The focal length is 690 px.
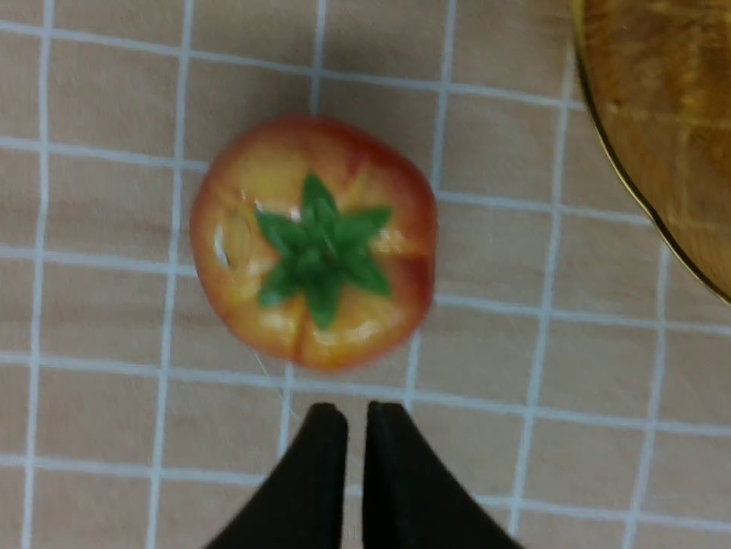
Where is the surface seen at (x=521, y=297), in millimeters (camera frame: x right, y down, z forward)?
(63, 9, 278)

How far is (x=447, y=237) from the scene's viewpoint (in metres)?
0.27

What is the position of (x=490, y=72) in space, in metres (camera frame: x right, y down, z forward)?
(0.049, -0.079, 0.271)

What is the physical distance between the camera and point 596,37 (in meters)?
0.27

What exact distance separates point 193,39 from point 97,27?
0.04 metres

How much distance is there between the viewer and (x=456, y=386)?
0.28 metres

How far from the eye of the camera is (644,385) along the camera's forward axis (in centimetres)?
28.8

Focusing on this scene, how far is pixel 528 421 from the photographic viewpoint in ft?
0.94

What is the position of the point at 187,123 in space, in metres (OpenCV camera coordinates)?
(-0.067, -0.057, 0.260)

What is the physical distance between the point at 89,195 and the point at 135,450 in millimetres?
101

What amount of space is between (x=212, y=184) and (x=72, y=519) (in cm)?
15.1

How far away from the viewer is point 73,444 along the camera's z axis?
0.27 meters

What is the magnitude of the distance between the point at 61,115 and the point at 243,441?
0.14 metres

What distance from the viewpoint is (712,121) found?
27.9cm

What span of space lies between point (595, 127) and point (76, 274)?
203 millimetres

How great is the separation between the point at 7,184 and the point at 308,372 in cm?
13.4

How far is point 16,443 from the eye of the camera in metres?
0.26

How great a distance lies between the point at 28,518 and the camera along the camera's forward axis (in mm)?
266
